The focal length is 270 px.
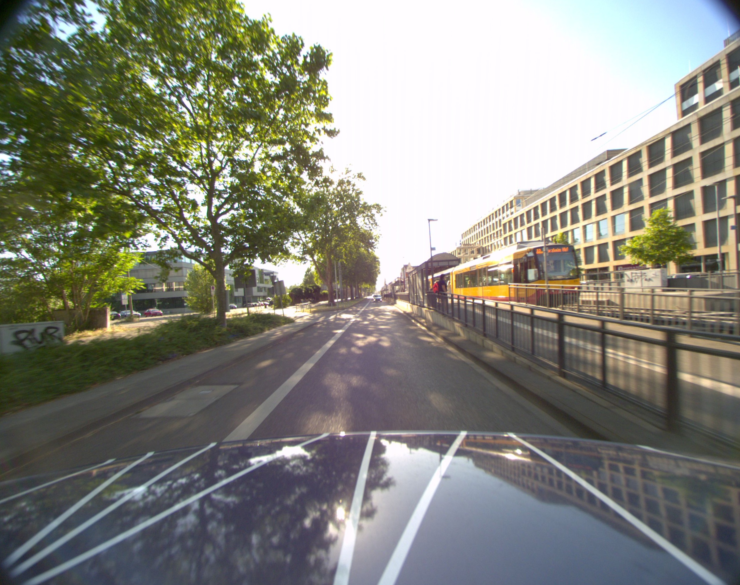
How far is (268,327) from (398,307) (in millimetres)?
16473

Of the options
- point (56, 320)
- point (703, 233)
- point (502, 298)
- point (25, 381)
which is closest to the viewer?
point (25, 381)

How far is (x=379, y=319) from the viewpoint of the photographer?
17108 mm

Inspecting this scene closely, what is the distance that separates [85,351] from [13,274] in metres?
13.7

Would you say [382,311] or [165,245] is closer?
[165,245]

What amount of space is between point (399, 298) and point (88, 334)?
26194 mm

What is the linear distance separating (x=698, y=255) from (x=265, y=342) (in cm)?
4515

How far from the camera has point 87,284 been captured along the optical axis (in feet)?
53.4

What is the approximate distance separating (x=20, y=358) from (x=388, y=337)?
9.31m

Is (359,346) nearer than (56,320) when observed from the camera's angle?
Yes

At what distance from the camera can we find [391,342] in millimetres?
9182

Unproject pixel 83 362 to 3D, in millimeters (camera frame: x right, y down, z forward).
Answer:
(-6268, 1546, 5910)

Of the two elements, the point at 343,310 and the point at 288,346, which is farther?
the point at 343,310

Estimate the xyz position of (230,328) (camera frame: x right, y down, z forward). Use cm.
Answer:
(-575, 151, 1109)

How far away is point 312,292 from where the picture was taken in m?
63.4

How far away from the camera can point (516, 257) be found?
13.8 m

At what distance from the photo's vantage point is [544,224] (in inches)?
2196

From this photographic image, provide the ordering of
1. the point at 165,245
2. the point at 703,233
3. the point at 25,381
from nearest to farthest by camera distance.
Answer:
the point at 25,381, the point at 165,245, the point at 703,233

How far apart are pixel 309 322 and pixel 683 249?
35.4m

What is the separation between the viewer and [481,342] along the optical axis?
6.68 meters

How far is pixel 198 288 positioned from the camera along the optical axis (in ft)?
144

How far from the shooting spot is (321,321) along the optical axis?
55.6 feet

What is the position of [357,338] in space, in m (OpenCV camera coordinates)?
(-0.47, 1.79, 10.30)
